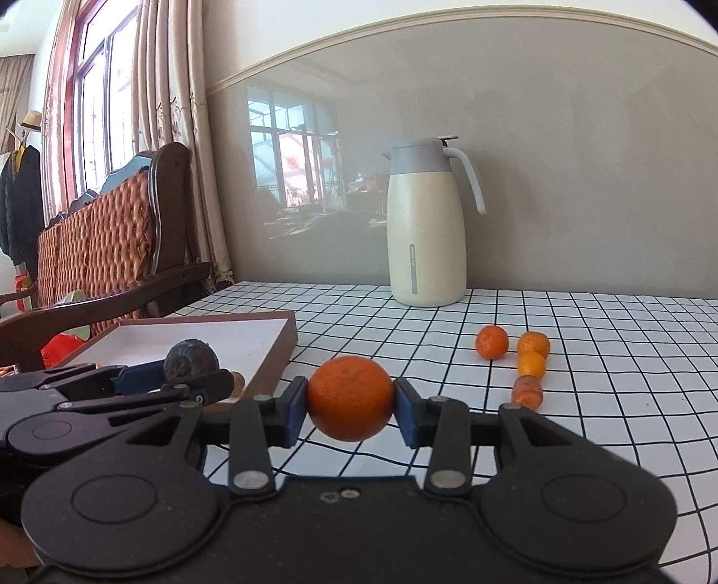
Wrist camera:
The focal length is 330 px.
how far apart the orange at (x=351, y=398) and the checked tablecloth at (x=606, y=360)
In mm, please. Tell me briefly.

distance from the orange at (x=351, y=398) to the checked tablecloth at (x=606, y=360) is roughly 349 millimeters

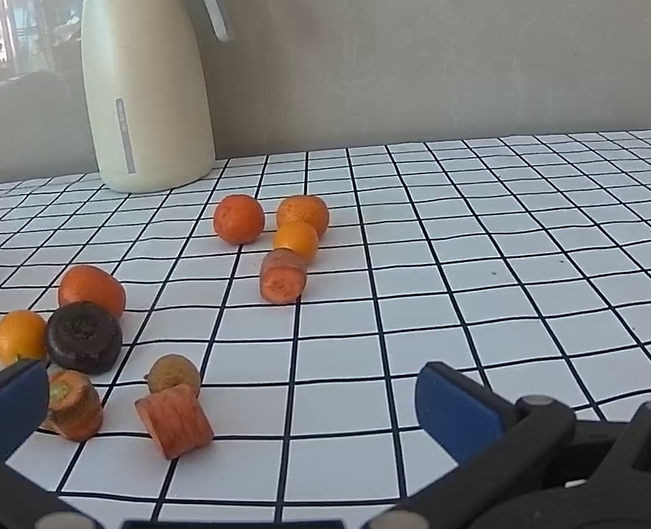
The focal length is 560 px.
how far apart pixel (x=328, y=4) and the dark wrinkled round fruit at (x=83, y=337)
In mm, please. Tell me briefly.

distance from pixel (x=328, y=4) to the dark wrinkled round fruit at (x=83, y=337) is roughly 500 millimeters

